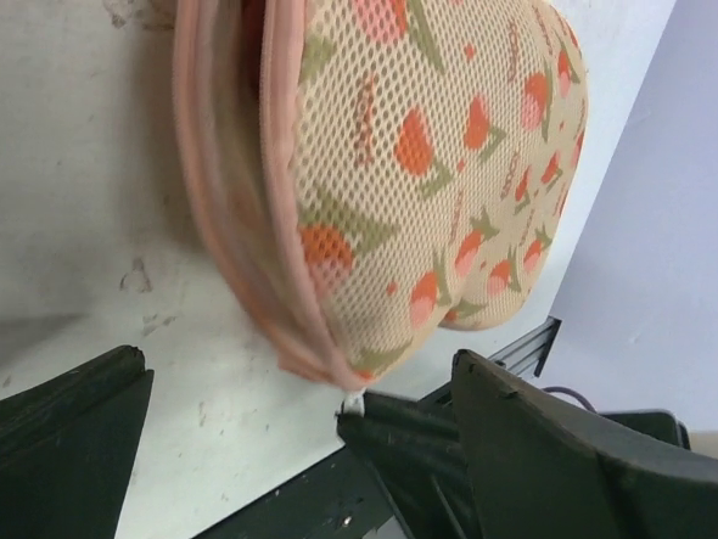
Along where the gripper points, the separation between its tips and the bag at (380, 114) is 4.4 cm.
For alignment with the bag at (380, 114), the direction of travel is right.
